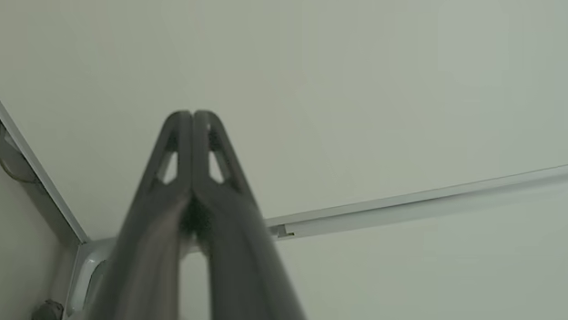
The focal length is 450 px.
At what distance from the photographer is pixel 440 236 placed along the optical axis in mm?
1014

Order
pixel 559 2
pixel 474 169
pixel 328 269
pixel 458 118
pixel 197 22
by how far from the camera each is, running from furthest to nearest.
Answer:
pixel 328 269 > pixel 474 169 > pixel 458 118 > pixel 559 2 > pixel 197 22

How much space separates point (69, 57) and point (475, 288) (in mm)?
1016

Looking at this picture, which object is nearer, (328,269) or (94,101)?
(94,101)

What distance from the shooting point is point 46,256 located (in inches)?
34.79

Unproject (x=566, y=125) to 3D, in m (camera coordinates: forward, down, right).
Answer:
(0.851, -0.064, 0.482)

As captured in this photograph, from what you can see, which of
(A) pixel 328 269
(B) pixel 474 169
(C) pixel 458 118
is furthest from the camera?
(A) pixel 328 269

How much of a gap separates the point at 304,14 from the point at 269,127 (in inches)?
8.35

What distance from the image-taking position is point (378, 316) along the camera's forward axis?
1196mm

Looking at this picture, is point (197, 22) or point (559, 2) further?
point (559, 2)

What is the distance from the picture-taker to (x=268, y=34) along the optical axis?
0.659 metres

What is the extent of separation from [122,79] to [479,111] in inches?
23.51

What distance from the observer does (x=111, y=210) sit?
0.867m

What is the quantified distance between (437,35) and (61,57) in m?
0.577

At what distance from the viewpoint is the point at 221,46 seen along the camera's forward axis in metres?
0.661

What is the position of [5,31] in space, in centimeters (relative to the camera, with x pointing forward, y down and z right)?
(59.1, -18.9, -41.6)

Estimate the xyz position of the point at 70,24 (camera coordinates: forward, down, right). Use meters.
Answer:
(0.600, -0.198, -0.313)

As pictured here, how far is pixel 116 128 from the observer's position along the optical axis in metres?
0.737

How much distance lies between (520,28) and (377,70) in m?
0.214

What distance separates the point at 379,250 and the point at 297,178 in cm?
28.1

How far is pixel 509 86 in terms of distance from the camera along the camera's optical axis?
0.780 metres

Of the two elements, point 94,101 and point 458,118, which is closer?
point 94,101

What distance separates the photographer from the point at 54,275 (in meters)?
0.900
